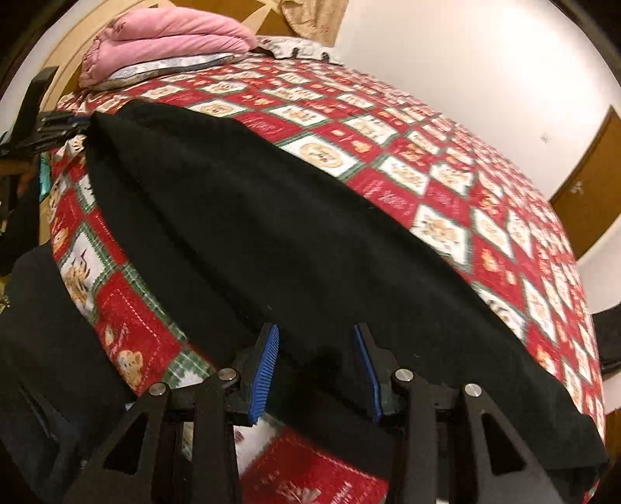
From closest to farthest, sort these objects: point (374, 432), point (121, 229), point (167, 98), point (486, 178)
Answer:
point (374, 432)
point (121, 229)
point (167, 98)
point (486, 178)

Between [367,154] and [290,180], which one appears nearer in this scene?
[290,180]

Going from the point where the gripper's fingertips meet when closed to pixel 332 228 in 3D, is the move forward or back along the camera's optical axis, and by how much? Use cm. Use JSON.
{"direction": "forward", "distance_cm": 4.2}

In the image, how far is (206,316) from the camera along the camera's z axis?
0.454 ft

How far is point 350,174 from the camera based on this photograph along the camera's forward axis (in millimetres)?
258

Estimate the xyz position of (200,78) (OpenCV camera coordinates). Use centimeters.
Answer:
(-26.5, -44.5, 38.3)

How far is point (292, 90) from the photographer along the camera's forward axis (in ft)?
1.380

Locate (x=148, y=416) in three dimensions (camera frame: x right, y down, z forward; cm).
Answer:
(-5.2, 4.7, 5.0)

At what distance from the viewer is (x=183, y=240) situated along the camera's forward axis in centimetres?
15.5

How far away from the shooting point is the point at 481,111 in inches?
53.85

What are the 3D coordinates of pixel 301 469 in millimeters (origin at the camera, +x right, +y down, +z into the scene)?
(-7, 123, 106)

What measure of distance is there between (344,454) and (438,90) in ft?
7.915

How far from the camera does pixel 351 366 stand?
128mm

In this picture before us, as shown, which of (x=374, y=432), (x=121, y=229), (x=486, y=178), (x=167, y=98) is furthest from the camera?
(x=486, y=178)

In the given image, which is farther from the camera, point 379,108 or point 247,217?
point 379,108

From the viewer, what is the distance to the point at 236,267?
14.8 cm

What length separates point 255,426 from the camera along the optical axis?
11.7cm

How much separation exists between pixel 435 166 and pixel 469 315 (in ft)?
1.112

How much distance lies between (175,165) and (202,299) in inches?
4.88

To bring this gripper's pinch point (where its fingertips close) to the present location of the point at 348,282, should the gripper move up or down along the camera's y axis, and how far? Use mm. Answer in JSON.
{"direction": "up", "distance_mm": 26}

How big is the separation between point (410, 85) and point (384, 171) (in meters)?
2.120

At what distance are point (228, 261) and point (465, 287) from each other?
7.64 inches

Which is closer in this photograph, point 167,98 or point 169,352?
point 169,352

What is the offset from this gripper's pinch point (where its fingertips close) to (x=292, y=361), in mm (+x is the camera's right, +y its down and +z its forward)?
(-13, 19, 3)

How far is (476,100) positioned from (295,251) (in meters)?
2.354

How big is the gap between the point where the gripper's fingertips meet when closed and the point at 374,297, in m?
0.047

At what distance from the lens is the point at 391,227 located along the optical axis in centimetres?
19.3
